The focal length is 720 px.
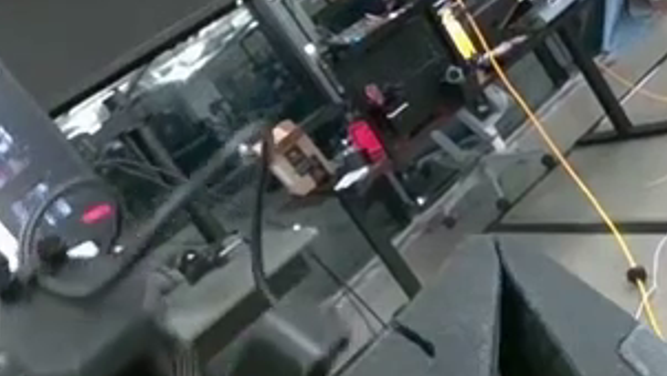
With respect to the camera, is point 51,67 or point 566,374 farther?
point 51,67

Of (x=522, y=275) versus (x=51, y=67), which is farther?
(x=51, y=67)

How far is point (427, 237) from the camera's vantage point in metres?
4.217

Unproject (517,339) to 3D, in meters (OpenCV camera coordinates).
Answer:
(0.022, 0.018, 0.085)

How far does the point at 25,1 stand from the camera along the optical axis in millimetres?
3515

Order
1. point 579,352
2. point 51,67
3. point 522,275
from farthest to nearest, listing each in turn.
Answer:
1. point 51,67
2. point 522,275
3. point 579,352

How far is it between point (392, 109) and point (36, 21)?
1.862m

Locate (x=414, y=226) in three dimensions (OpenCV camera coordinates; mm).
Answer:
(497, 230, 4306)

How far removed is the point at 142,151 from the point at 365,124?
1.229 m

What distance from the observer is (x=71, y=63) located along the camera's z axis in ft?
11.693

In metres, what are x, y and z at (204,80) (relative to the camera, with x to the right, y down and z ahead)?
(-0.665, -0.570, 3.879)

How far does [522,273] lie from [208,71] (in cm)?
391.0

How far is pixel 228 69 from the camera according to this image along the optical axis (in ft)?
12.859

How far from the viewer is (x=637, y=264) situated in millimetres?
2631

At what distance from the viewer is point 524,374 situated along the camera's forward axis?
83 millimetres

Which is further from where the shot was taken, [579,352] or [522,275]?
[522,275]

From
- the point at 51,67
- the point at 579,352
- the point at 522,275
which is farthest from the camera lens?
the point at 51,67

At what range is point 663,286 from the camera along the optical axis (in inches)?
94.61

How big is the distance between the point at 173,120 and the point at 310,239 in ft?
8.822

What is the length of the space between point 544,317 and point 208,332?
45.78 inches

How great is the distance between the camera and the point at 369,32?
272.4 cm

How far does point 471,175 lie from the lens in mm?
4322

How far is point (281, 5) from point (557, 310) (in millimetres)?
4041
